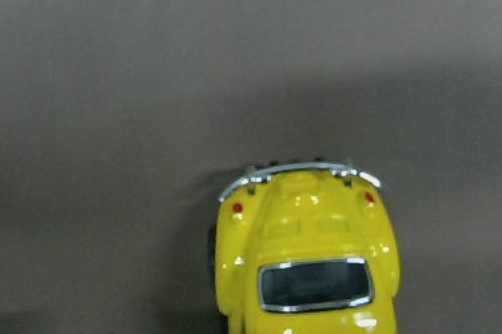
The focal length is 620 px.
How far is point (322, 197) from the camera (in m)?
0.153
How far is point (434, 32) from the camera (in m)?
0.164
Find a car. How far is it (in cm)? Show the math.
Location: (303, 241)
Edge pixels: (216, 304), (393, 304)
Apparent span = 393 - 216 = 177 px
True span ≈ 4.3 cm
Distance = focal length * true span / apparent span = 620 * 4.3 / 177 = 15.1 cm
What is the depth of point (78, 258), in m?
0.172
